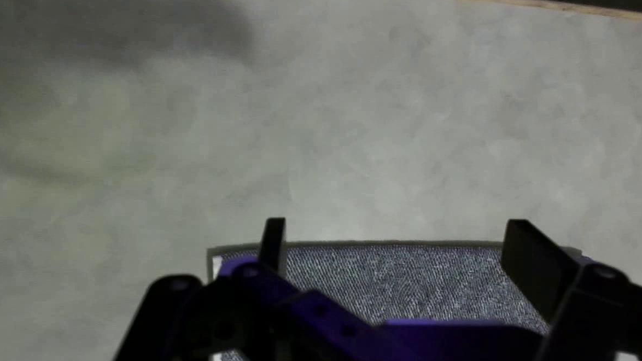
1. How far away from the viewer does the towel near (401, 281) sit in centimeters? No need to be exact. Leave out the unit.
42
2. How far away from the viewer does point (164, 90) sit in centimeters? No need to be exact. Leave out the unit.
38
3. How far away from the viewer does point (556, 106) sit in centimeters? No need to be exact. Leave out the unit.
47
4. How far away from the viewer does point (239, 22) sit in centimeters? No need to be exact. Leave out the unit.
39
5. How far away from the viewer does point (549, 268) sit in centimeters? No need to be exact. Leave out the unit.
13
